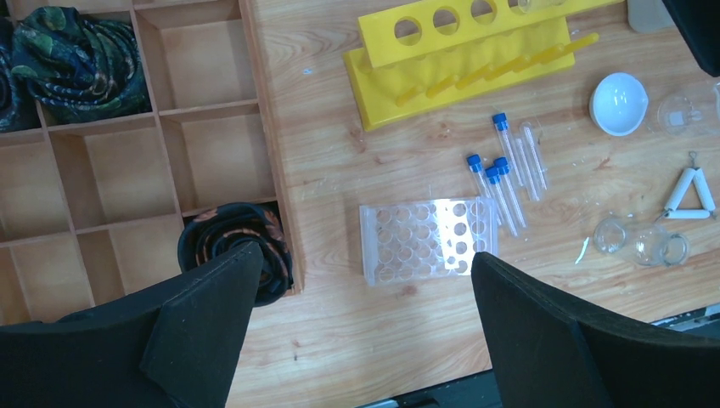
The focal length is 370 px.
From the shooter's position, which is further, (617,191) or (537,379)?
(617,191)

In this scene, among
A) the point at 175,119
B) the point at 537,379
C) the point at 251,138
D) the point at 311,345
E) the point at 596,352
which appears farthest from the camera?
the point at 311,345

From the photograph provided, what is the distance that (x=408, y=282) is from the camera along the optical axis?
1.293 feet

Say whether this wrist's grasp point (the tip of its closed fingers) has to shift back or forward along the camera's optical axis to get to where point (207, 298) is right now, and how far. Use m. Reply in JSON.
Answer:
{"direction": "back", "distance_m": 0.047}

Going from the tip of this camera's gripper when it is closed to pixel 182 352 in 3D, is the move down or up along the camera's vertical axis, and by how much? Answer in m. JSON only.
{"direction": "down", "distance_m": 0.017}

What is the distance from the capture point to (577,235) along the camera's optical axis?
0.417 meters

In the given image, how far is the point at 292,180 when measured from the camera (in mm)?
365

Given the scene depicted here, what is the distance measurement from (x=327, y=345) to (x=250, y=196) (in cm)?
17.4

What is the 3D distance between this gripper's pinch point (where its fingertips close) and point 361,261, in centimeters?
23.8

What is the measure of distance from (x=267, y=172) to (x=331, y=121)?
8.1cm

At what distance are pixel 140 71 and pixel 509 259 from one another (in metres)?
0.397

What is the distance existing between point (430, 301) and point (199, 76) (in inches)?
12.73

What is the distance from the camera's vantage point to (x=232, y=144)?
1.148 feet

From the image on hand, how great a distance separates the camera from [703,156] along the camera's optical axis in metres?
0.431

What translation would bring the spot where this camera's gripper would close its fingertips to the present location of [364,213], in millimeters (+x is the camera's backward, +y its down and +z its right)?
(-205, -13, -1)

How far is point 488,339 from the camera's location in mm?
128

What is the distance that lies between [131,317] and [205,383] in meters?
0.040

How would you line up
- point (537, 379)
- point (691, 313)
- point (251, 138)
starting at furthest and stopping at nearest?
point (691, 313)
point (251, 138)
point (537, 379)

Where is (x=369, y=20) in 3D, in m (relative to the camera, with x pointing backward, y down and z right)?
(-0.273, -0.140, 0.003)

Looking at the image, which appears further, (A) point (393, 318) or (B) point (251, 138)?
(A) point (393, 318)

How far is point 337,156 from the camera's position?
36.9cm

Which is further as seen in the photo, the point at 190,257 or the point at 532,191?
the point at 532,191

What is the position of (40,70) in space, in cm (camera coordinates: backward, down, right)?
(-26.3, -10.0, -23.7)

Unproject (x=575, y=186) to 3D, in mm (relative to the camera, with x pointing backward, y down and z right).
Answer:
(-410, -24, 235)

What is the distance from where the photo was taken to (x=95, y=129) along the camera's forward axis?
30.8 cm

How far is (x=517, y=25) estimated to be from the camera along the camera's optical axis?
0.946ft

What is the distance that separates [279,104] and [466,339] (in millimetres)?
321
